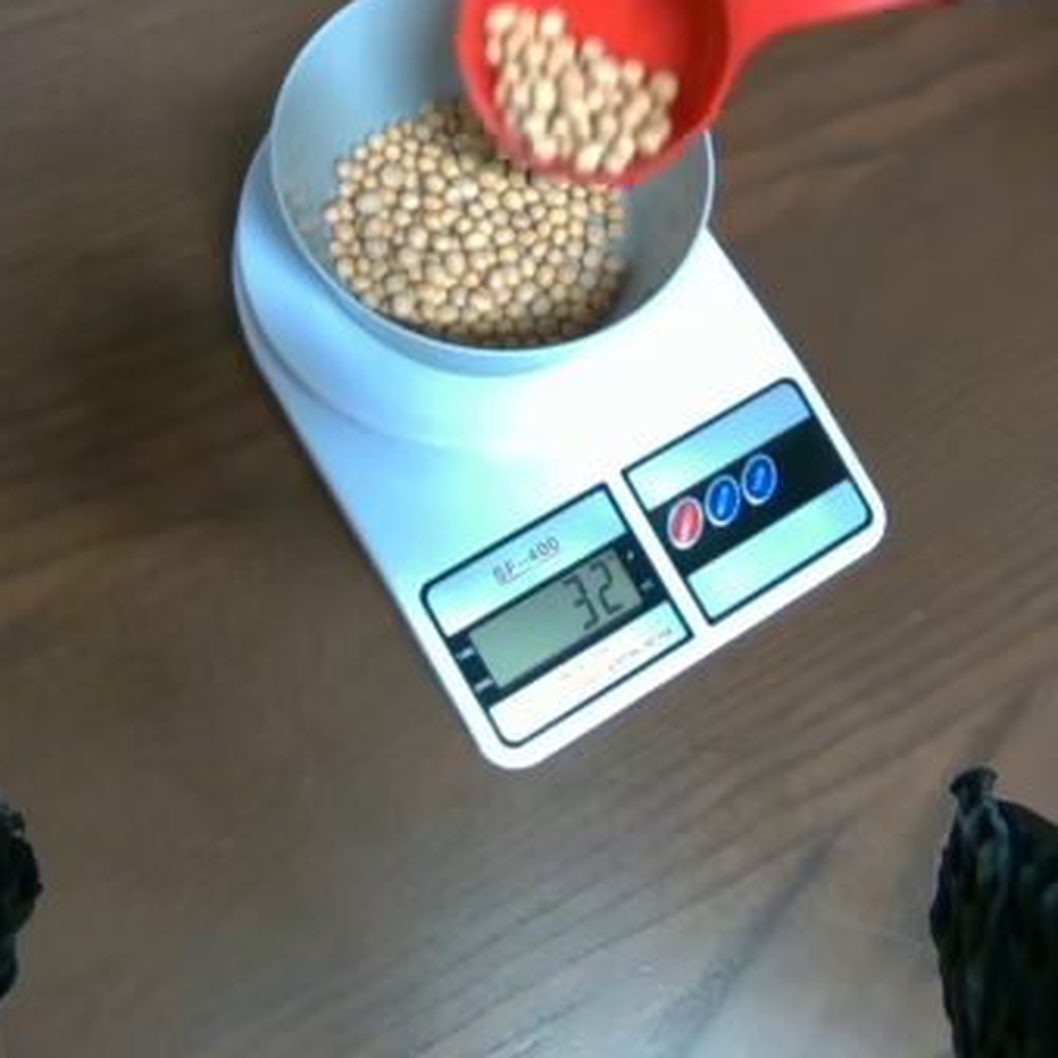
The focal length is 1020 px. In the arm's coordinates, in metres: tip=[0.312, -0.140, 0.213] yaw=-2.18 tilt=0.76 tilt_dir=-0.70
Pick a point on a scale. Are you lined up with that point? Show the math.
Scale: at (603, 500)
Where the gripper would land if lowered straight down: (419, 825)
Offset right in the image ≈ 0.053 m
Offset up in the image ≈ 0.097 m
Image right, in the arm's axes = (cos(yaw), sin(yaw)) = (cos(-2.18), sin(-2.18)) = (-0.572, -0.820)
Image up, in the arm's axes = (-sin(yaw), cos(yaw)) = (0.820, -0.572)
Move = offset right × image right + offset up × image up = 0.053 × (-0.572, -0.820) + 0.097 × (0.820, -0.572) = (0.049, -0.099) m
New position = tip + move = (0.312, -0.140) + (0.049, -0.099) = (0.361, -0.239) m
Distance to move = √(0.049² + (-0.099)²) = 0.110 m
Lined up (within 0.02 m)? 0.110 ≥ 0.02, so no
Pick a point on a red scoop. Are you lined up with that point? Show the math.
Red scoop: at (681, 1)
Where the gripper would land if lowered straight down: (419, 825)
Offset right in the image ≈ 0.049 m
Offset up in the image ≈ 0.178 m
Image right, in the arm's axes = (cos(yaw), sin(yaw)) = (cos(-2.18), sin(-2.18)) = (-0.572, -0.820)
Image up, in the arm's axes = (-sin(yaw), cos(yaw)) = (0.820, -0.572)
Move = offset right × image right + offset up × image up = 0.049 × (-0.572, -0.820) + 0.178 × (0.820, -0.572) = (0.118, -0.142) m
New position = tip + move = (0.312, -0.140) + (0.118, -0.142) = (0.430, -0.282) m
Distance to move = √(0.118² + (-0.142)²) = 0.185 m
Lined up (within 0.02 m)? 0.185 ≥ 0.02, so no
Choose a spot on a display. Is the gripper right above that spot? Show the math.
Display: at (591, 594)
Where the gripper would land if lowered straight down: (419, 825)
Offset right in the image ≈ 0.050 m
Offset up in the image ≈ 0.069 m
Image right, in the arm's axes = (cos(yaw), sin(yaw)) = (cos(-2.18), sin(-2.18)) = (-0.572, -0.820)
Image up, in the arm's axes = (-sin(yaw), cos(yaw)) = (0.820, -0.572)
Move = offset right × image right + offset up × image up = 0.050 × (-0.572, -0.820) + 0.069 × (0.820, -0.572) = (0.028, -0.080) m
New position = tip + move = (0.312, -0.140) + (0.028, -0.080) = (0.340, -0.220) m
Distance to move = √(0.028² + (-0.080)²) = 0.085 m
Lined up (within 0.02 m)? 0.085 ≥ 0.02, so no
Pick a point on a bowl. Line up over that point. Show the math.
Bowl: at (376, 60)
Where the gripper would land if lowered straight down: (419, 825)
Offset right in the image ≈ -0.022 m
Offset up in the image ≈ 0.214 m
Image right, in the arm's axes = (cos(yaw), sin(yaw)) = (cos(-2.18), sin(-2.18)) = (-0.572, -0.820)
Image up, in the arm's axes = (-sin(yaw), cos(yaw)) = (0.820, -0.572)
Move = offset right × image right + offset up × image up = -0.022 × (-0.572, -0.820) + 0.214 × (0.820, -0.572) = (0.188, -0.104) m
New position = tip + move = (0.312, -0.140) + (0.188, -0.104) = (0.500, -0.244) m
Distance to move = √(0.188² + (-0.104)²) = 0.215 m
Already lined up (within 0.02 m)? 0.215 ≥ 0.02, so no
